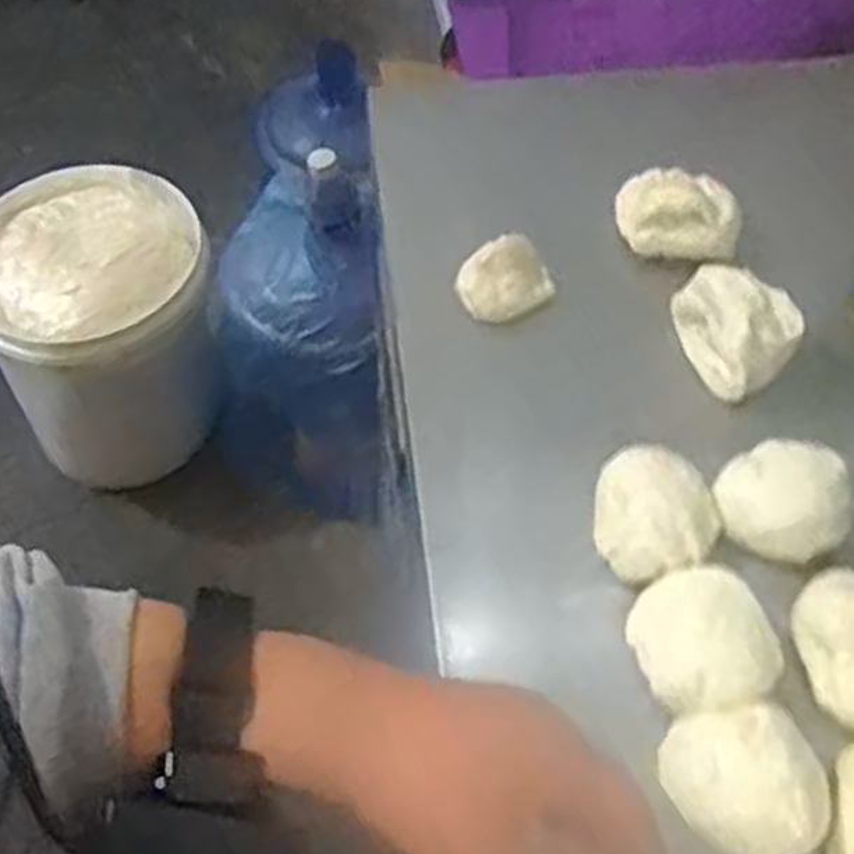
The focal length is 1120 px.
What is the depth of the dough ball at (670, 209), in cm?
73.9
